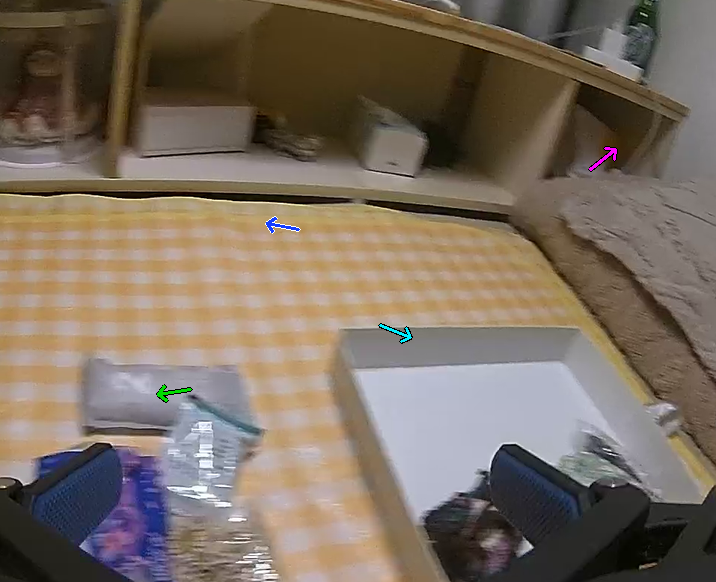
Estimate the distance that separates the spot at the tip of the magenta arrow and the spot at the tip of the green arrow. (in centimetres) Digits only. 105.3
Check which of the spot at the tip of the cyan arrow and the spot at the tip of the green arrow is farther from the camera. spot at the tip of the cyan arrow
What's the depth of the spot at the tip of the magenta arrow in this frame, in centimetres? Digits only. 108.7
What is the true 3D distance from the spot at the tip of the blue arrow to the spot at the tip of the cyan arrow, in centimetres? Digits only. 26.0
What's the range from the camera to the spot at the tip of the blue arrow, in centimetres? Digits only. 69.7
